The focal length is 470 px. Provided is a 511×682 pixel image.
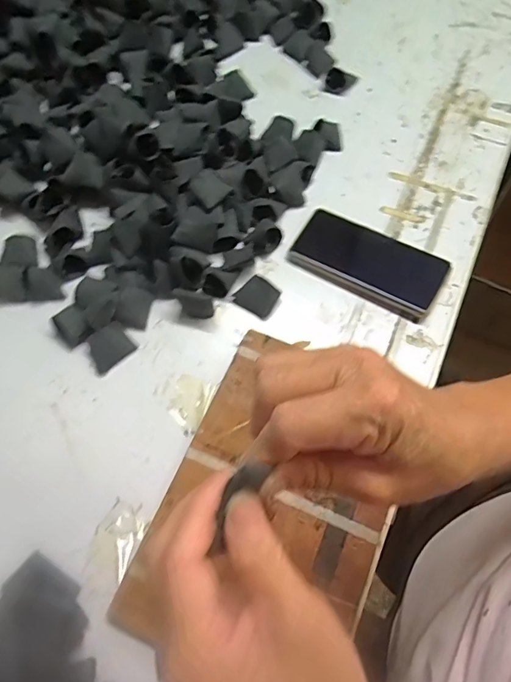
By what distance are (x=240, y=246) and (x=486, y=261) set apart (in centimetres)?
90.0

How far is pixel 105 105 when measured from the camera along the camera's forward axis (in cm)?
59.7

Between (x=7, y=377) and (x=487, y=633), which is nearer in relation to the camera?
(x=487, y=633)

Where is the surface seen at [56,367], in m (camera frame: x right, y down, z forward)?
(-0.202, 0.027, 0.475)

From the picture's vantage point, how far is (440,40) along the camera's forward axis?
66.2 cm

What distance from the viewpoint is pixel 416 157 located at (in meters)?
0.577

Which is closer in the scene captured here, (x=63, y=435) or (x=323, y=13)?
(x=63, y=435)

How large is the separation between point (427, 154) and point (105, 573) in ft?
1.896

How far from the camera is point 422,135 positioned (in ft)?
1.956

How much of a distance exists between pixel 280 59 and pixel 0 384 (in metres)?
0.566

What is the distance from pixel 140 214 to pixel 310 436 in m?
0.377

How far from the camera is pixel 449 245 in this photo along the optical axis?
1.719 feet

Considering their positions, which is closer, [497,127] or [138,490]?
[138,490]

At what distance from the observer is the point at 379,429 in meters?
0.181

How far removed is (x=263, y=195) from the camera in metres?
0.545

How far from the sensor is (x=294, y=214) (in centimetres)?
54.0

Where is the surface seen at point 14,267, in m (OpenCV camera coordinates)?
(-0.263, -0.080, 0.510)

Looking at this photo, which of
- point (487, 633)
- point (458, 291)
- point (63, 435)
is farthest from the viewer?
point (458, 291)

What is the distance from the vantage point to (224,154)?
0.545m

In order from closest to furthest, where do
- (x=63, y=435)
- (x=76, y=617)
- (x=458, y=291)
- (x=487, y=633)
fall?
(x=487, y=633) < (x=76, y=617) < (x=63, y=435) < (x=458, y=291)

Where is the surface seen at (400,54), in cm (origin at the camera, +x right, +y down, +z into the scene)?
(20.1, -39.8, 65.2)

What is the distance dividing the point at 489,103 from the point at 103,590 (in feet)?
2.334

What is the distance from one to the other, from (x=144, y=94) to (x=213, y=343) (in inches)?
13.99
